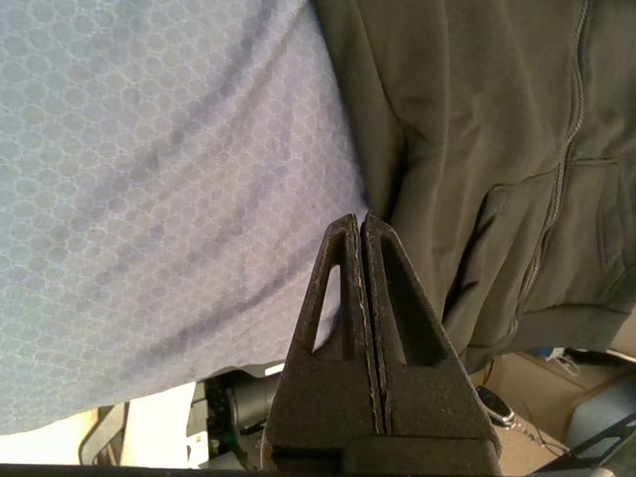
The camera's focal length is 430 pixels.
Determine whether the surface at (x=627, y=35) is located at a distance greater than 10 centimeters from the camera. Yes
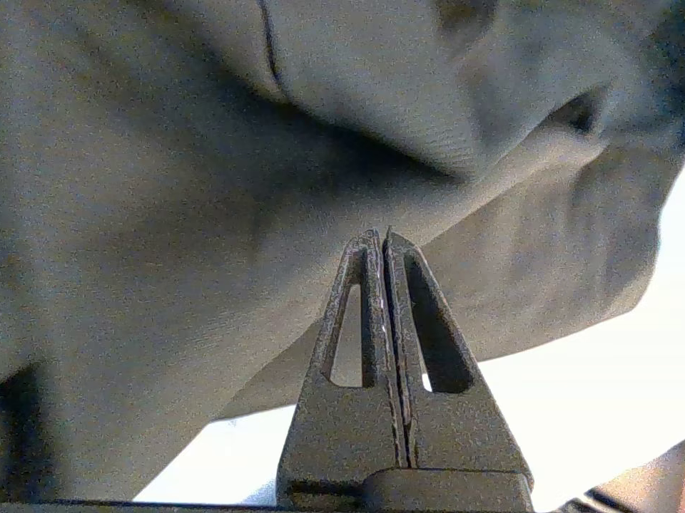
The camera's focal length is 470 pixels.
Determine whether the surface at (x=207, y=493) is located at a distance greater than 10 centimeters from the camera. Yes
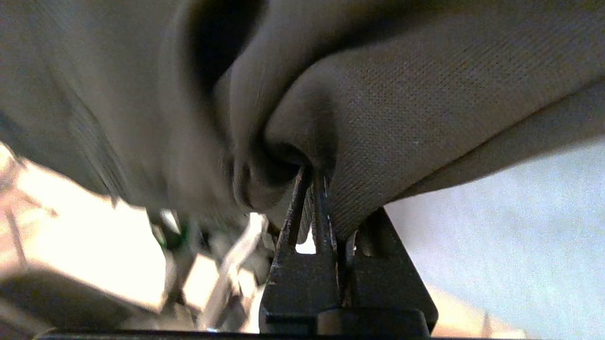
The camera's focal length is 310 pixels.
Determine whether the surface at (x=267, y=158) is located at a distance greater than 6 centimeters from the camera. Yes
